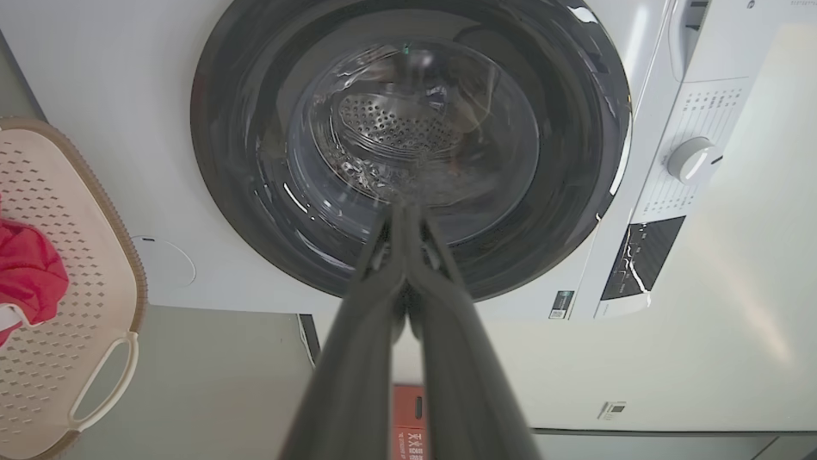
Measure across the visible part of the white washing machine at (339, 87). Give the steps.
True span ~ 87.9 cm
Edge pixels: (30, 87), (747, 87)
Span in pixels = 747 - 30 = 717 px
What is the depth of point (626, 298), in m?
0.712
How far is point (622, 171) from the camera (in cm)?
52.1
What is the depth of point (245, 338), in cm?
116.2
